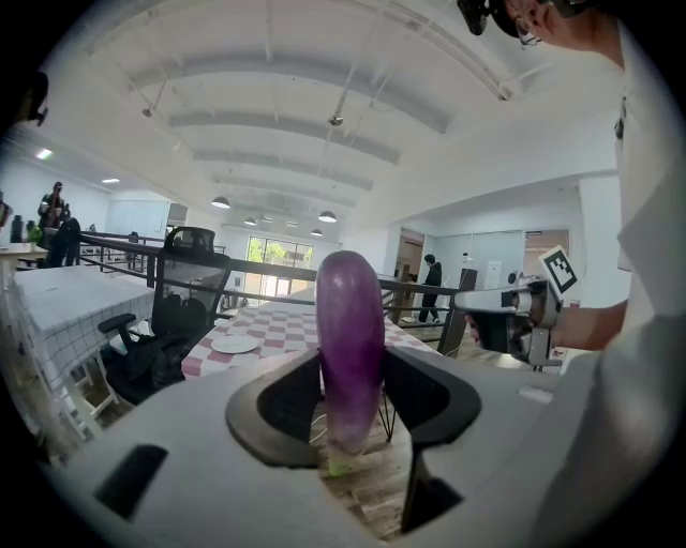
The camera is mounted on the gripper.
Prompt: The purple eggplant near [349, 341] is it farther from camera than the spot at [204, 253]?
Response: No

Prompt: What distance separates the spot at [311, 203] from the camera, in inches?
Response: About 220.1 inches.

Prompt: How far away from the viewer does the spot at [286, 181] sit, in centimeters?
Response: The spot at [286, 181] sits about 446.0 centimeters away.

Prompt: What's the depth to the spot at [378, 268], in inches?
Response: Approximately 163.2 inches.

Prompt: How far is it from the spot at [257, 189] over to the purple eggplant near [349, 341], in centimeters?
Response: Roughly 620.0 centimeters in a straight line.

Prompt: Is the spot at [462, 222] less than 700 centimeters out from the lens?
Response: Yes

